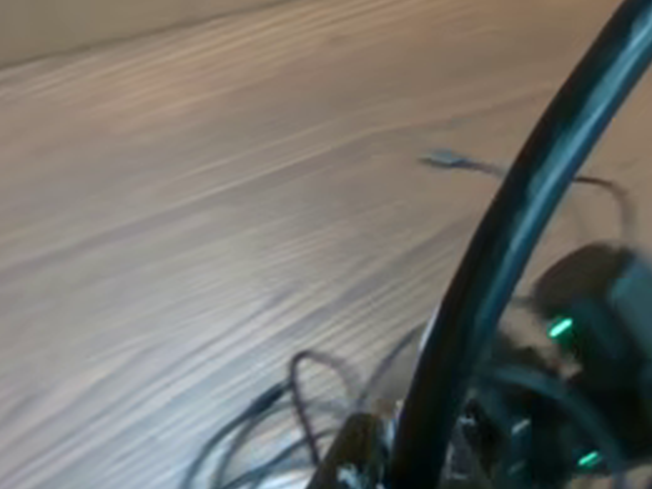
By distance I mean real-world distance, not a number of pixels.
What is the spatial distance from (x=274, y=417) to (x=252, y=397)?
21 mm

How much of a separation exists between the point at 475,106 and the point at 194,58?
255 mm

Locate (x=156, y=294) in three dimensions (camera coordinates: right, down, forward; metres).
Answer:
(-0.119, 0.034, 0.606)

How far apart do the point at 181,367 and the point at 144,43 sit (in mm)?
283

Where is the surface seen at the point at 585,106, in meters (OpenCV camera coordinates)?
(0.028, -0.015, 0.085)

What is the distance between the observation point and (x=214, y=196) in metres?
0.649

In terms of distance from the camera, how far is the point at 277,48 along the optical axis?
723mm

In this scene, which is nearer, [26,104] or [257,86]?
[26,104]

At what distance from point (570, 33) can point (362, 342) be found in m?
0.408

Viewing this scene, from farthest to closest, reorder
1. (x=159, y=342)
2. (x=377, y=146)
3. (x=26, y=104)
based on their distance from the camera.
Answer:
(x=377, y=146) → (x=26, y=104) → (x=159, y=342)

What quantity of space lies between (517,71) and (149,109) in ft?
1.137

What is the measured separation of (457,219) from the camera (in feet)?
2.238

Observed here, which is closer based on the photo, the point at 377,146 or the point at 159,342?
the point at 159,342

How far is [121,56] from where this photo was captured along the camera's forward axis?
68.7 centimetres

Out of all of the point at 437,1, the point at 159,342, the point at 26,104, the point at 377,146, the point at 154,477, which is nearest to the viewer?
the point at 154,477

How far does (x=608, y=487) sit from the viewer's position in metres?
0.605

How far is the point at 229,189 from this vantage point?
25.76 inches

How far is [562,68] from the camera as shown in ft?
2.565

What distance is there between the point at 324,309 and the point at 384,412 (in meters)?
0.088

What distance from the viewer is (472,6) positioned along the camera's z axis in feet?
2.600

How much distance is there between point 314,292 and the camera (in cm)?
63.0

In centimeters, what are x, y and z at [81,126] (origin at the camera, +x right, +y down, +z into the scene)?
(-18.9, -9.3, 65.2)

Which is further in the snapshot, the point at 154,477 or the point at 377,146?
the point at 377,146
